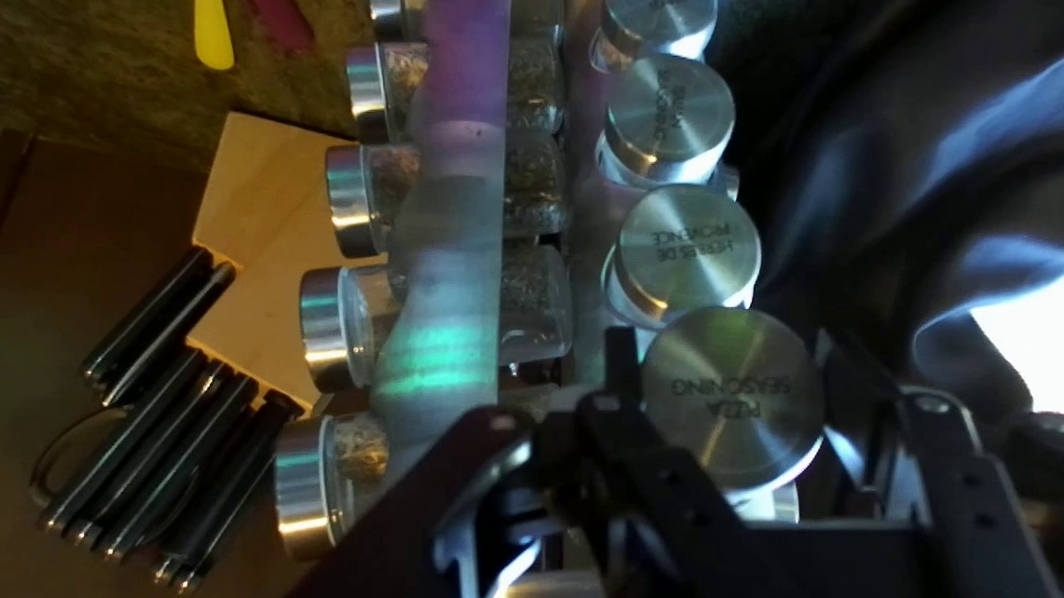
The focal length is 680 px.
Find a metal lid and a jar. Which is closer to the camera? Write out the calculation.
Metal lid: at (730, 376), depth ~ 15.5 cm
Jar: at (366, 183), depth ~ 22.0 cm
Comparison: 15.5 < 22.0
Closer to the camera: metal lid
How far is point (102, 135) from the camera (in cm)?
55.3
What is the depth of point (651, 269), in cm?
18.5
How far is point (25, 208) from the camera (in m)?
0.531
